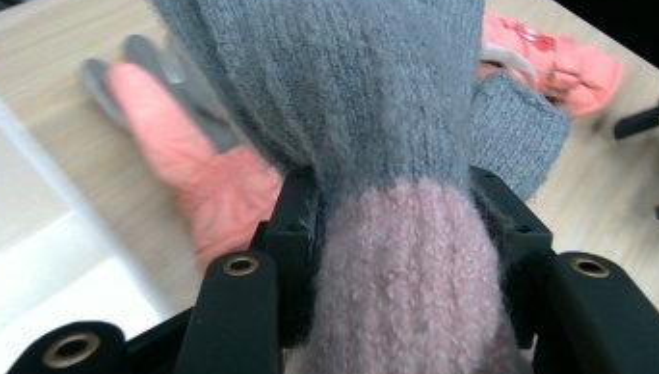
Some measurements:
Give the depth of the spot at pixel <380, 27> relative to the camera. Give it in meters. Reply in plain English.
In this image, the depth of the spot at pixel <380, 27> is roughly 0.100m.

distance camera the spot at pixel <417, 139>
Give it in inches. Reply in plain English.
The range from the camera to the spot at pixel <417, 139> is 3.4in.

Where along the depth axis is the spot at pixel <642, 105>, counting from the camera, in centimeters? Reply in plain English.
The spot at pixel <642, 105> is at a depth of 43.2cm.

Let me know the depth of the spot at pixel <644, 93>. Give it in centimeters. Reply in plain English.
In this image, the depth of the spot at pixel <644, 93> is roughly 44.1cm.

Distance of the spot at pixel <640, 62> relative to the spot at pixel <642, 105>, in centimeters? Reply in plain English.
Between the spot at pixel <642, 105> and the spot at pixel <640, 62>, the distance is 7.1cm.

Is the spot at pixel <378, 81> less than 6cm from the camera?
No

